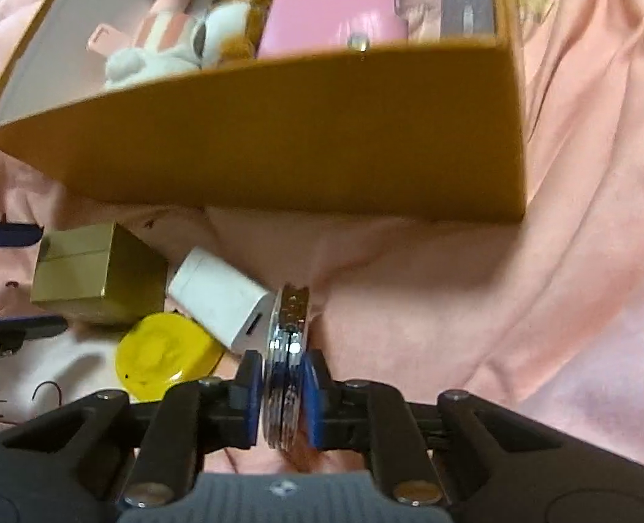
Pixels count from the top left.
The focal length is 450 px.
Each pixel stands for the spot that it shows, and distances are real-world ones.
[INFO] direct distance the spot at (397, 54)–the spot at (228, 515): 4.1 in
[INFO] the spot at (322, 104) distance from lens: 5.4 in
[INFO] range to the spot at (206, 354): 9.0 in
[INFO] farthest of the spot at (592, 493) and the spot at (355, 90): the spot at (355, 90)
